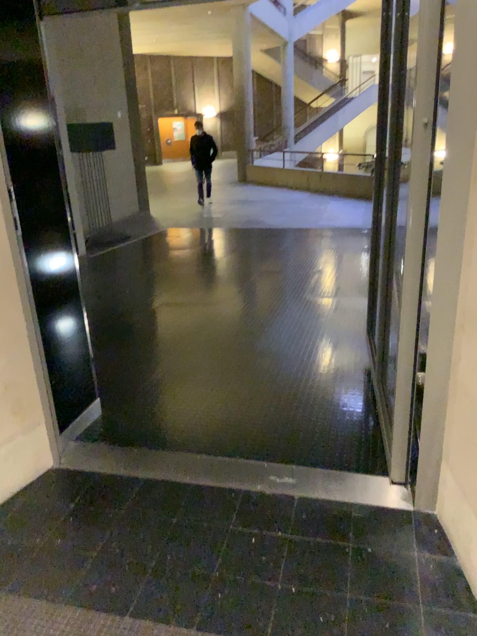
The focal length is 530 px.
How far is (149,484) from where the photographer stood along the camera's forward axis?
6.59 ft

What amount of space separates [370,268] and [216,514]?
128 cm

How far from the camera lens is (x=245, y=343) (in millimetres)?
3318

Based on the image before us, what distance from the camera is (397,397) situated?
1.83 meters

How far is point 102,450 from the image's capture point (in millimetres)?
2236

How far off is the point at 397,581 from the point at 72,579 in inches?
38.4

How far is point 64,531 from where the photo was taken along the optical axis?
179 cm

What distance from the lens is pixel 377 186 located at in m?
2.27

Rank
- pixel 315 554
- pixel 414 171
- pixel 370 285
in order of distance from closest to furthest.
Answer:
pixel 414 171 < pixel 315 554 < pixel 370 285

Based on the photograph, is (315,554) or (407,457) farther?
(407,457)

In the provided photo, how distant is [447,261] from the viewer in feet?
4.87

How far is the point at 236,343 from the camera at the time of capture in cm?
333

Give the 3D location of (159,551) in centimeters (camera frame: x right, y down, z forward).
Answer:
(-25, 77, 169)

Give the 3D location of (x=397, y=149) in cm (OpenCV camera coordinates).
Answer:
(67, -67, 219)

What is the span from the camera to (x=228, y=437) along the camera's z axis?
2.33 m

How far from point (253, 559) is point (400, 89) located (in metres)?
1.84

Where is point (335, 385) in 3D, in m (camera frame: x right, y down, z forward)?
(0.52, 0.39, 2.77)

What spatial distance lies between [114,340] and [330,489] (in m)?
1.66

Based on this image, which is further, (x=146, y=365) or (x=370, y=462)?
(x=146, y=365)

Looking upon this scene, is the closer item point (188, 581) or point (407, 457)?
point (188, 581)

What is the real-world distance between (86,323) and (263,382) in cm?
98

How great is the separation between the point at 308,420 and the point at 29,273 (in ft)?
4.49

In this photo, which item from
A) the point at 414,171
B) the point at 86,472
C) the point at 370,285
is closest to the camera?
the point at 414,171
